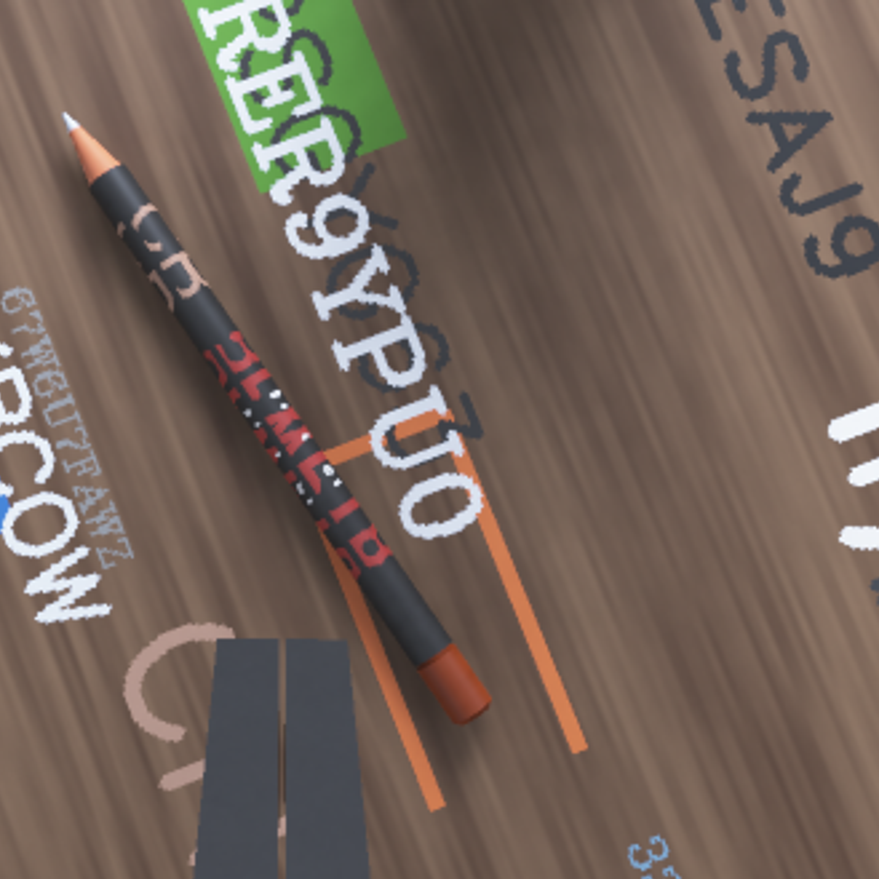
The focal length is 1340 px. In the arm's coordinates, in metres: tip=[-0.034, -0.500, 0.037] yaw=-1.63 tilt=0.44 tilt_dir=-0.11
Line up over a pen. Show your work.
Pen: at (281, 431)
Spot straight below the gripper: (268, 647)
Gap right in the picture ≈ 0.003 m
Gap up in the picture ≈ 0.041 m
Picture right, in the arm's axes = (cos(yaw), sin(yaw)) = (cos(-1.63), sin(-1.63)) = (-0.059, -0.998)
Picture up, in the arm's axes = (-sin(yaw), cos(yaw)) = (0.998, -0.059)
Move = gap right * picture right + gap up * picture up = 0.003 * (-0.059, -0.998) + 0.041 * (0.998, -0.059) = (0.041, -0.005) m
Goal = tip + move = (-0.034, -0.500) + (0.041, -0.005) = (0.007, -0.505) m
Distance to move = sqrt(0.041^2 + (-0.005)^2) = 0.041 m
Already lined up (within 0.02 m)? 0.041 >= 0.02, so no
